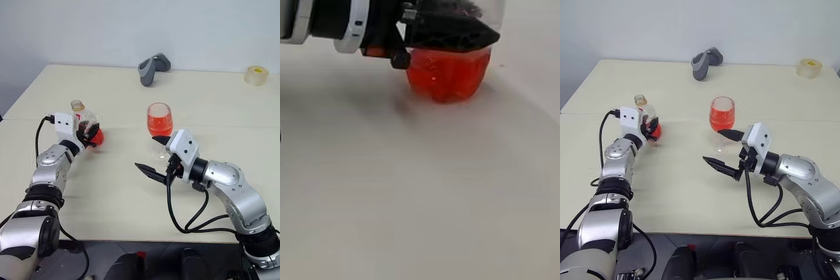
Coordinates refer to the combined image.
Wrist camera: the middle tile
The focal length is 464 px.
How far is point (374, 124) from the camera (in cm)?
33.8
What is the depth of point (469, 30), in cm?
33.1
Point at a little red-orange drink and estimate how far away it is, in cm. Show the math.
Position in the image: (446, 69)
Endpoints: (407, 75), (484, 74)
Apparent size = sqrt((484 - 407)**2 + (75 - 74)**2) = 77 px
True size ~ 6.1 cm
Distance from the camera = focal length * true size / apparent size = 464 * 6.1 / 77 = 36.8 cm
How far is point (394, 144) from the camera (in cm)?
32.4
